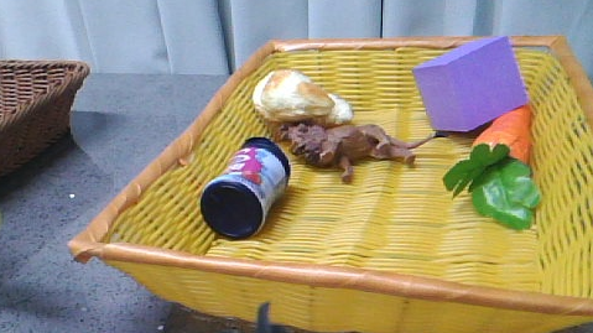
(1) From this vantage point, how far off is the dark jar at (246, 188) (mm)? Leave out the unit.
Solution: 415
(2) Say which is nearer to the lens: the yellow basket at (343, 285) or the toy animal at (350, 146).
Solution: yellow basket
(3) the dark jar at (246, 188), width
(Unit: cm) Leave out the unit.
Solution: 4.2
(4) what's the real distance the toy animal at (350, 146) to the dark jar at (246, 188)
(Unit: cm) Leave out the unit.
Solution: 13.7
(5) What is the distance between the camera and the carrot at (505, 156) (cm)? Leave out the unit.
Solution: 44.2
